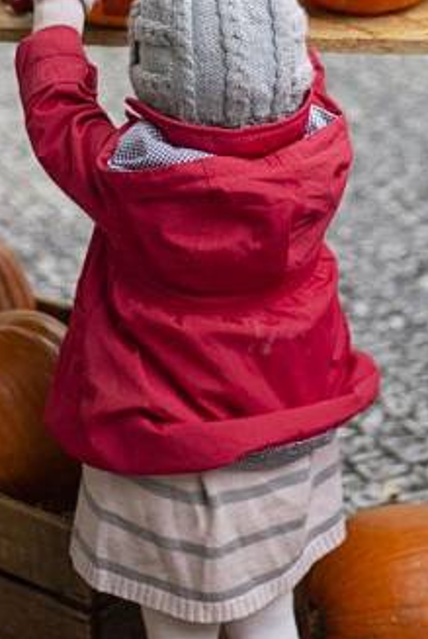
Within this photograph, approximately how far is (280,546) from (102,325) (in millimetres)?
389

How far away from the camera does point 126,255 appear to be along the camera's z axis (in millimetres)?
2575

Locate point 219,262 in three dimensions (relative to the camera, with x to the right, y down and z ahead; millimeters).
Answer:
(7, -72, 2507)

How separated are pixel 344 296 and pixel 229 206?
2241 mm

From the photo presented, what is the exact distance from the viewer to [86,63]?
2.65 m

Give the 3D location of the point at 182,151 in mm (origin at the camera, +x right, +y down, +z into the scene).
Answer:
(-39, -211, 2474)

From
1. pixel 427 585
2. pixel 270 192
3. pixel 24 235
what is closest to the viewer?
pixel 270 192

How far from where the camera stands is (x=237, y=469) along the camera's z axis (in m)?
2.64

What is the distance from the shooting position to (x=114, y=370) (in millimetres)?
2601

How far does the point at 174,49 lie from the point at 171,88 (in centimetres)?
5

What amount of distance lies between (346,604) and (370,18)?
2.97ft

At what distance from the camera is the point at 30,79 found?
260cm

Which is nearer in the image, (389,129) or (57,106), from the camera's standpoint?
(57,106)

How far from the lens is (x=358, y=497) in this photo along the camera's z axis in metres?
3.80

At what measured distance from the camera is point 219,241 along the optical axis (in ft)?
8.18

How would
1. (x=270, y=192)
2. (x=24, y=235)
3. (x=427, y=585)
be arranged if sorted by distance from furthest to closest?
(x=24, y=235) → (x=427, y=585) → (x=270, y=192)

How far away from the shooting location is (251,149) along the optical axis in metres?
2.49

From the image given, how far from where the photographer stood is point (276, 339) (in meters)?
2.59

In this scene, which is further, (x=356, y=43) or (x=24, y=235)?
(x=24, y=235)

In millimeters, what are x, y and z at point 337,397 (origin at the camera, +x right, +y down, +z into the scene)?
(167, 105, 2693)

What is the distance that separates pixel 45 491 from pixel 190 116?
84cm

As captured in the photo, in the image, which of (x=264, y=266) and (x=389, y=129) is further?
(x=389, y=129)

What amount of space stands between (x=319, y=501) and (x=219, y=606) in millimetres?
253
